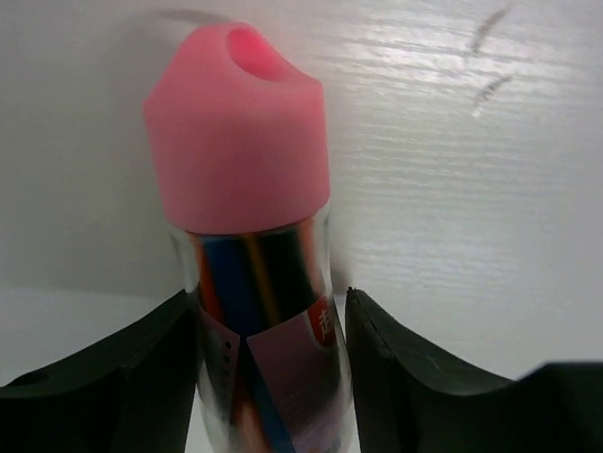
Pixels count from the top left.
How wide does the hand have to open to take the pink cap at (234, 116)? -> 45 mm.
